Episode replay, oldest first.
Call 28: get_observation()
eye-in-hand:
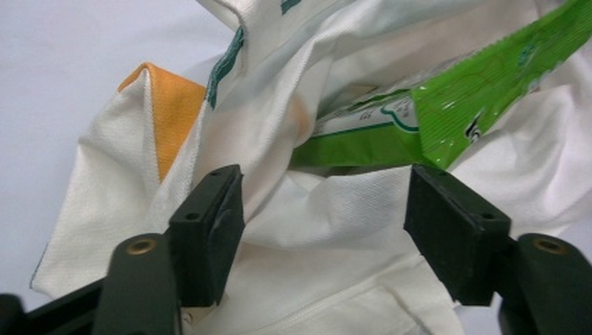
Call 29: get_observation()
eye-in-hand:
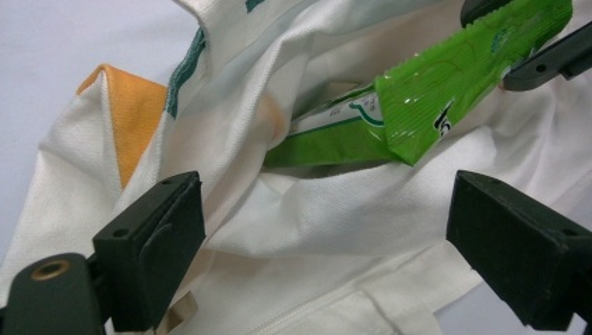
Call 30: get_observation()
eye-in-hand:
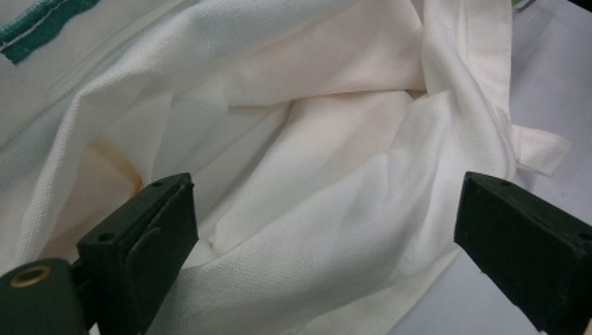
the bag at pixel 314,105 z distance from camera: 8.4 in
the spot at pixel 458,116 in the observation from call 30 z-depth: 5.8 in
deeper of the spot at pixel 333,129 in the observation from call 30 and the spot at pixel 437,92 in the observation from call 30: the spot at pixel 333,129 in the observation from call 30
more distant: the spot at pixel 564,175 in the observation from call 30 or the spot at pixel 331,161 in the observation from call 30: the spot at pixel 564,175 in the observation from call 30
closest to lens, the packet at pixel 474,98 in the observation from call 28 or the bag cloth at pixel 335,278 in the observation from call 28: the packet
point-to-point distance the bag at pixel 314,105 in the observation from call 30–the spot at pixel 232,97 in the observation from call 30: 2.3 in
